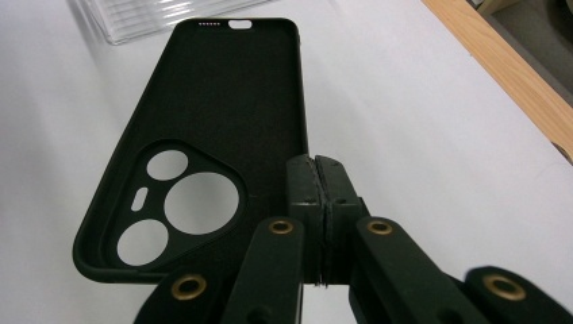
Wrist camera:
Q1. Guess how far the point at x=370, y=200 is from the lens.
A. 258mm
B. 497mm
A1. A. 258mm

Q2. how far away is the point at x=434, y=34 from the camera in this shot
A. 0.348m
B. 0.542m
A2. A. 0.348m

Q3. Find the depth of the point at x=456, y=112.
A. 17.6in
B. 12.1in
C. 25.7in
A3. B. 12.1in

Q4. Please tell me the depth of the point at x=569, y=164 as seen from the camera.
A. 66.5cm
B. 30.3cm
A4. B. 30.3cm

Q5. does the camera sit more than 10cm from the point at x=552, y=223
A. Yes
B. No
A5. A. Yes

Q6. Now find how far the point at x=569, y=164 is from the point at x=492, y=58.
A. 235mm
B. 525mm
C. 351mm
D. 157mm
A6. D. 157mm

